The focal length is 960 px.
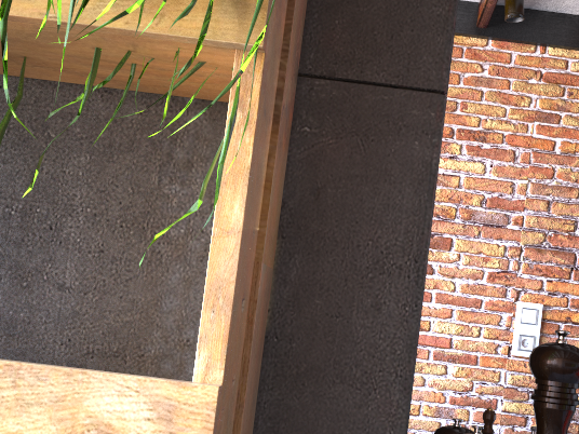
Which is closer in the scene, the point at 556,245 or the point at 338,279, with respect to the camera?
the point at 338,279

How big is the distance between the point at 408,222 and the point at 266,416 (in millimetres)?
233

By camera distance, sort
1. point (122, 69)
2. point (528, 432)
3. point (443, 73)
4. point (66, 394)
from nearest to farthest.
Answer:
point (66, 394) → point (122, 69) → point (443, 73) → point (528, 432)

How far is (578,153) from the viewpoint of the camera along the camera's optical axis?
452 centimetres

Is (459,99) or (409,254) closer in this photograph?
(409,254)

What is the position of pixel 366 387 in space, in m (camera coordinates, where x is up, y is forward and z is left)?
(-0.16, 0.92, -0.07)

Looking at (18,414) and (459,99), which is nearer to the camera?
(18,414)

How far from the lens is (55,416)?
0.72 m

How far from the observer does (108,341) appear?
0.94 m

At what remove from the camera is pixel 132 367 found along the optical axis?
3.07 ft

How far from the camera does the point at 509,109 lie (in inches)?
180

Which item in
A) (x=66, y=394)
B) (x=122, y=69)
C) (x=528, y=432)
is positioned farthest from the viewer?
(x=528, y=432)

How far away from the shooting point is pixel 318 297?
0.93 metres

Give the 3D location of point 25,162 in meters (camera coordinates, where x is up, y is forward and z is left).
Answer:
(0.05, 0.97, 0.25)

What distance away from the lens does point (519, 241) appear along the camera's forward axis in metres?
4.48

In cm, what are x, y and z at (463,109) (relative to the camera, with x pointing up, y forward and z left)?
(52, 458, -84)

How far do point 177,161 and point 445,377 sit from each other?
367cm

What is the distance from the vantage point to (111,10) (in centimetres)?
76

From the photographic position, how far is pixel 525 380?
4.40 meters

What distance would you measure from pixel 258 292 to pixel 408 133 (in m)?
0.23

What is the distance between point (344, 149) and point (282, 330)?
7.4 inches

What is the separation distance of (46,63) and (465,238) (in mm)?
3769

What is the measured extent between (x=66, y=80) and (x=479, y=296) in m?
3.72
